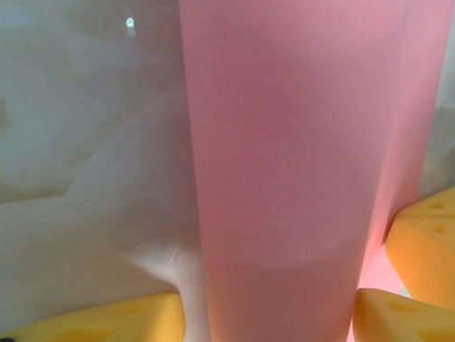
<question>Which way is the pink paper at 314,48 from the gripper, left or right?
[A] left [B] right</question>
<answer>[B]</answer>
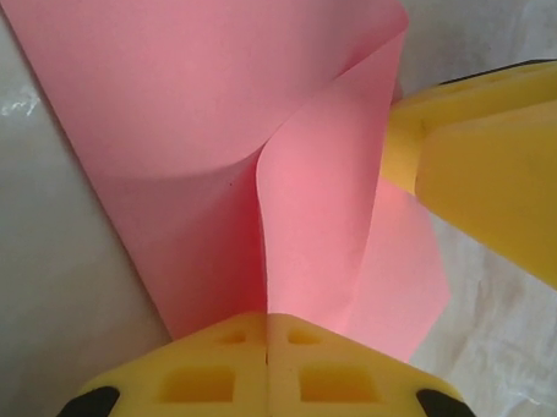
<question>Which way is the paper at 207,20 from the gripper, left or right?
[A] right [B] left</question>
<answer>[B]</answer>
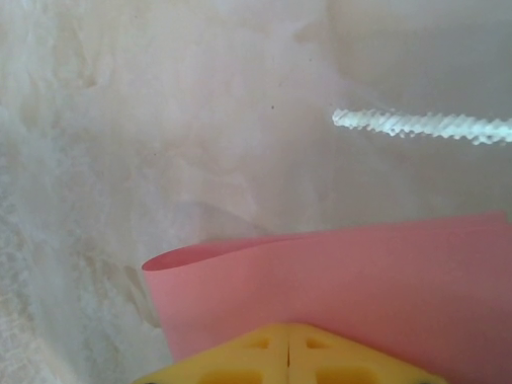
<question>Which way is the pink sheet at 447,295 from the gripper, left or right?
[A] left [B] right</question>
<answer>[B]</answer>
